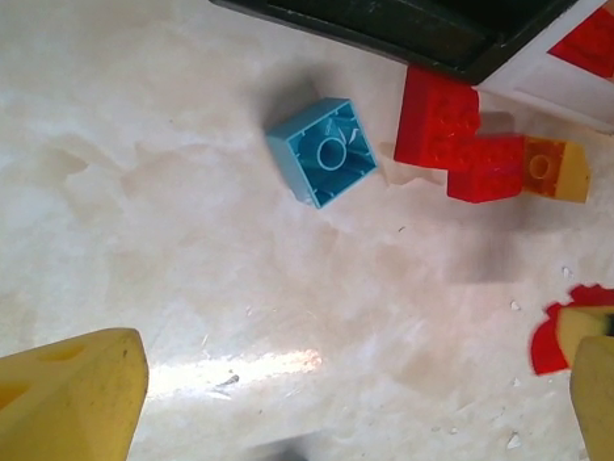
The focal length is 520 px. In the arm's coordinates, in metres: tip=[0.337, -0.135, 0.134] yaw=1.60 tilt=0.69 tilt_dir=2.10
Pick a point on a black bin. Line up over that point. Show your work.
Black bin: at (365, 0)
Spot straight below the gripper: (168, 224)
Error right in the image ~ 0.057 m
Error up in the image ~ 0.079 m
Image right, in the arm's axes = (cos(yaw), sin(yaw)) = (cos(1.60), sin(1.60)) = (-0.029, 1.000)
Image up, in the arm's axes = (-sin(yaw), cos(yaw)) = (-1.000, -0.029)
Move = error right * image right + error up * image up = 0.057 * (-0.029, 1.000) + 0.079 * (-1.000, -0.029) = (-0.081, 0.055) m
Goal = tip + move = (0.337, -0.135) + (-0.081, 0.055) = (0.256, -0.080) m
Distance to move = sqrt((-0.081)**2 + 0.055**2) = 0.098 m
Lined up already (within 0.02 m)? 0.098 >= 0.02, so no
